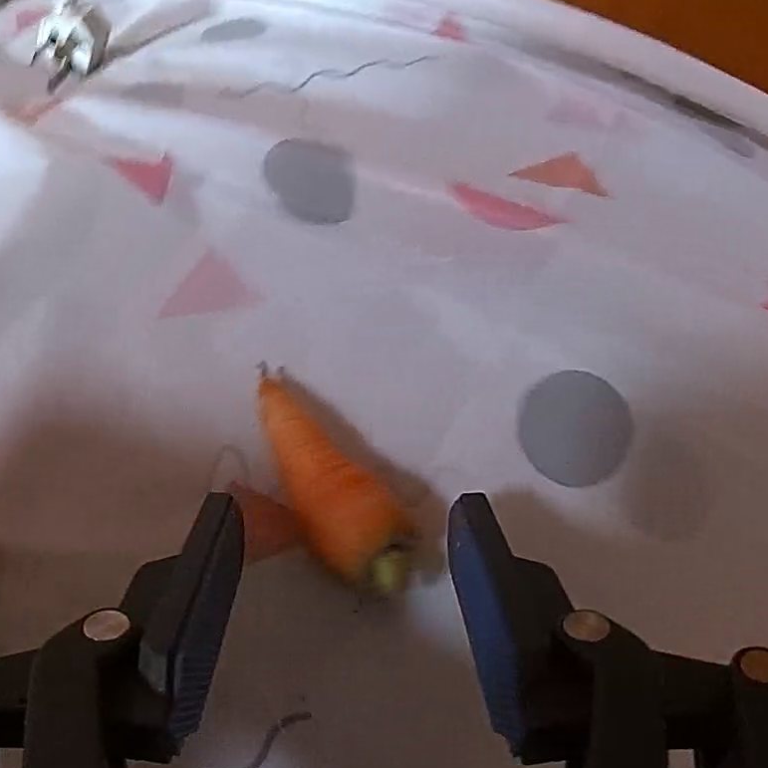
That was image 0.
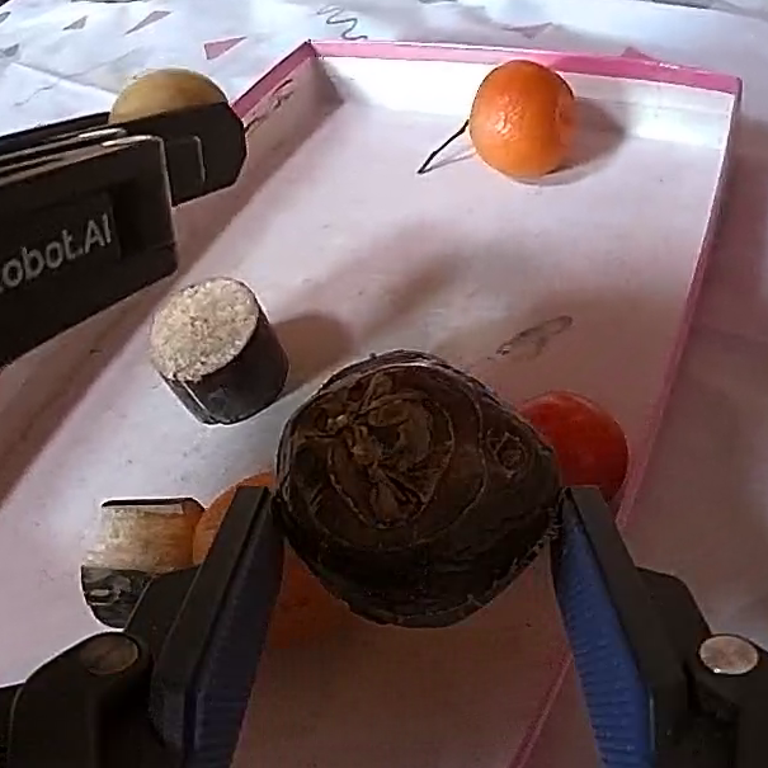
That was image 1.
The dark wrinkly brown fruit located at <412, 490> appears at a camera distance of 0.108 m.
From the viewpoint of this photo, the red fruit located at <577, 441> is 0.168 m away.
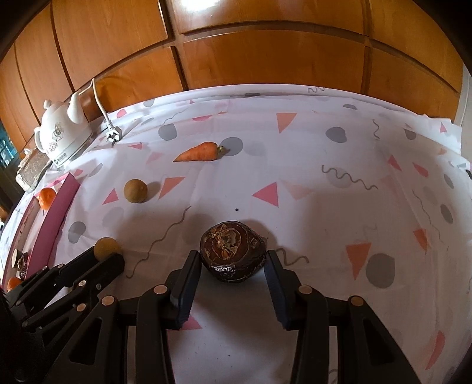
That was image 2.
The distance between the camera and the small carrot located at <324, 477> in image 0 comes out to 0.127 m.
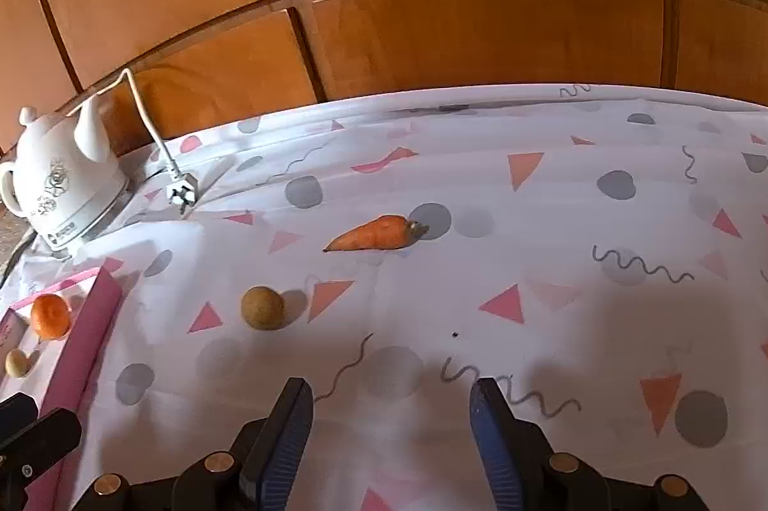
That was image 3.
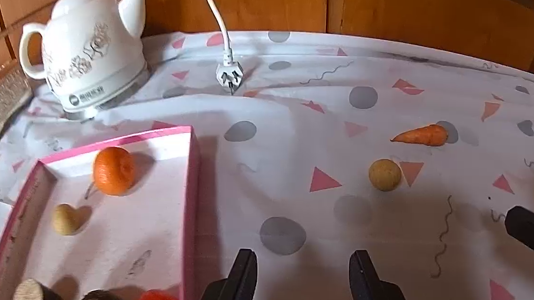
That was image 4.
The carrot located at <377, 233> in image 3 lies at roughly 0.243 m from the camera.
